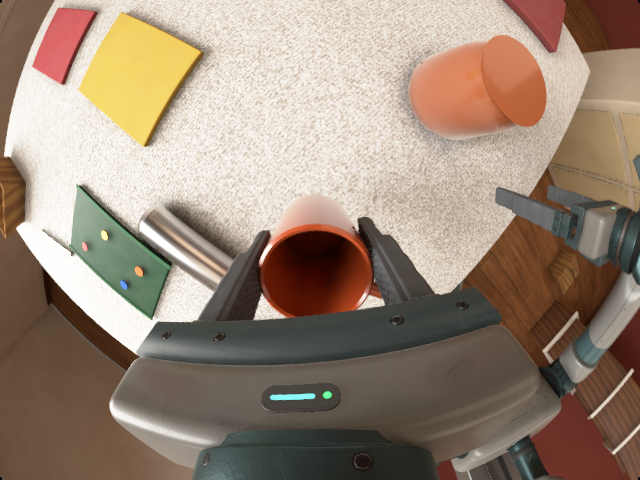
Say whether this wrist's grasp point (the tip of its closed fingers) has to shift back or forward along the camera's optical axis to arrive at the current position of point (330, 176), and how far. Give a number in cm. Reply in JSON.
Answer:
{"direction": "forward", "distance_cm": 13.6}

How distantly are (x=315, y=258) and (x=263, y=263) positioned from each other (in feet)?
0.360

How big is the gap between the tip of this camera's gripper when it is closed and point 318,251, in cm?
4.3

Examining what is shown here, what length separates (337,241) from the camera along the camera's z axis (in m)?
0.245

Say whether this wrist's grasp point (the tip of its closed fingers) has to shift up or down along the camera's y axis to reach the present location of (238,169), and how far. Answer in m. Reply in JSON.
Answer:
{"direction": "up", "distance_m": 0.103}

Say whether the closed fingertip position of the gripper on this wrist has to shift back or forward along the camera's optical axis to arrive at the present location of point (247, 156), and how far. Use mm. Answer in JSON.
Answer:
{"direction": "forward", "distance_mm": 121}

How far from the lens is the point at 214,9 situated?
0.749 feet

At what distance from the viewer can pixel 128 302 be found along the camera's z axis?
0.417m

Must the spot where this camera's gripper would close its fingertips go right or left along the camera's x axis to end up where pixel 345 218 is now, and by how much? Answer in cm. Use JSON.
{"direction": "right", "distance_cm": 2.3}

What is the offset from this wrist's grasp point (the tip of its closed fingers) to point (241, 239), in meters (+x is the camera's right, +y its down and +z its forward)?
(-0.124, 0.002, 0.171)

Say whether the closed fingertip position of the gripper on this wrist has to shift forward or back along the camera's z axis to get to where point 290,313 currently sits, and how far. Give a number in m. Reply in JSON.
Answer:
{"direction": "back", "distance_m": 0.045}

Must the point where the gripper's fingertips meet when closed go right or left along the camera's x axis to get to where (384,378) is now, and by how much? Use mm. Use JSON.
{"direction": "right", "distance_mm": 20}

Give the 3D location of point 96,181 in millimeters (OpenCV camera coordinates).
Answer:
(-451, -118, 324)

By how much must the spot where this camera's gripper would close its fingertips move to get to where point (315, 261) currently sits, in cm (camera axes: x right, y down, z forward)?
(0.0, 2.5, 3.8)

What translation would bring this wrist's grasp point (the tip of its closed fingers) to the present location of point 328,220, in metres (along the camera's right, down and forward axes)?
(0.009, -0.009, -0.061)

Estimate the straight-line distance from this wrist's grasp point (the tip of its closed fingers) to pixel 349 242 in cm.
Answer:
3.6

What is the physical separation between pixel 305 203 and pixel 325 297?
7.8 cm

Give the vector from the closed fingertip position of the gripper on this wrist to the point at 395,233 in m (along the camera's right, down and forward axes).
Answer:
(0.128, -0.007, 0.172)

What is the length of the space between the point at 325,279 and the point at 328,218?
78 millimetres

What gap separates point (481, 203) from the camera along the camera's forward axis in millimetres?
361
